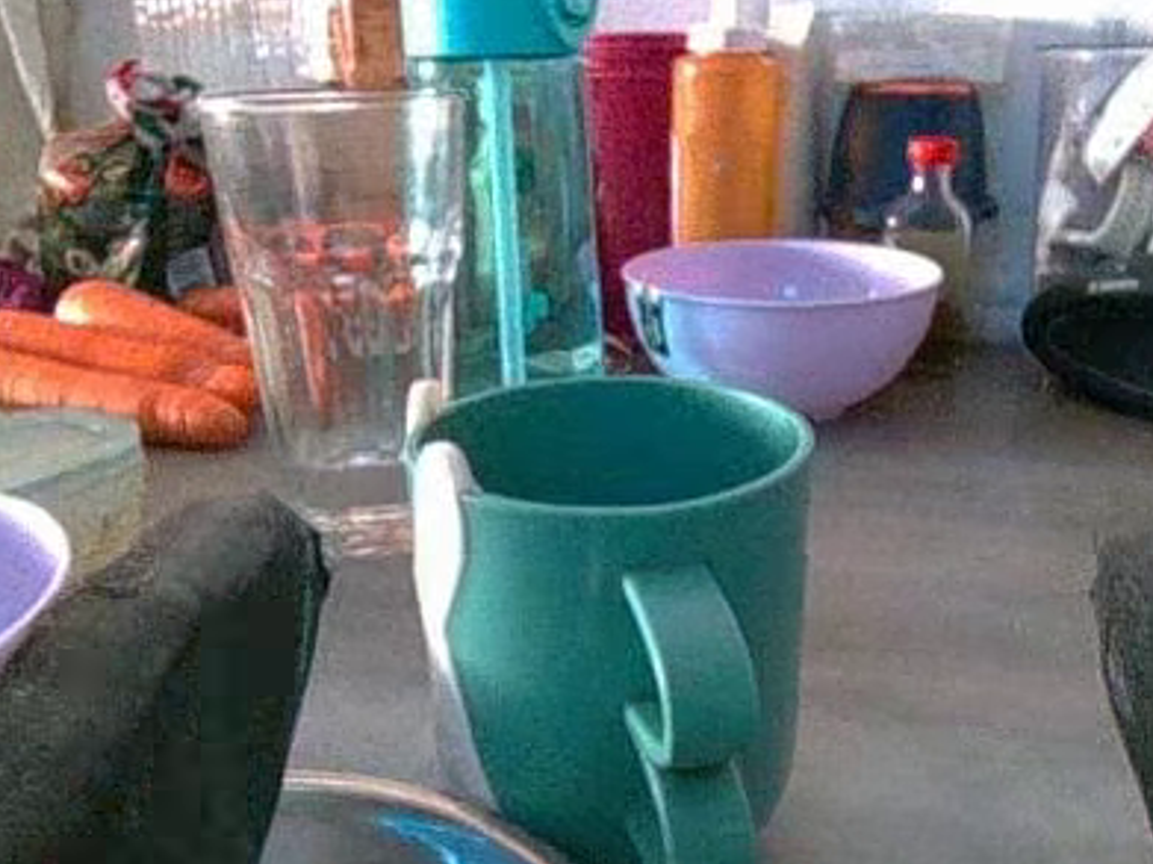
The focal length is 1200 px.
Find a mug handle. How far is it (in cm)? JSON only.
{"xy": [694, 833], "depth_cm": 19.6}
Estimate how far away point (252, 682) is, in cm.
8.2
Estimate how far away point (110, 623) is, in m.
0.072
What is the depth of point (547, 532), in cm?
20.2
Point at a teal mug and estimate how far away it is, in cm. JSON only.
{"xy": [608, 523], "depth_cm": 19.9}
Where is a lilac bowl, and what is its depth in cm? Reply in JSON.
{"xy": [797, 322], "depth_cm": 47.1}
